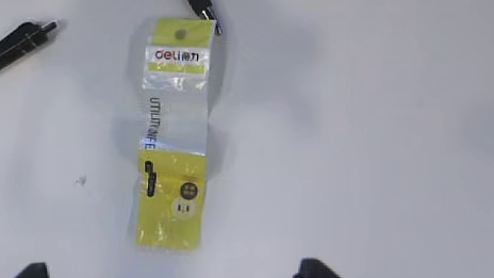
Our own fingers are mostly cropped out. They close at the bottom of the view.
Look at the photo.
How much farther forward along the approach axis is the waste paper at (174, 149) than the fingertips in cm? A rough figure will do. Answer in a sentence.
Along where the gripper points, the separation between its tips and the waste paper is 18 cm.
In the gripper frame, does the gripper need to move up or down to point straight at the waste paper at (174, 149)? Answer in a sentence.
For pointing at the waste paper at (174, 149), the required vertical shift in the gripper's own frame is down.
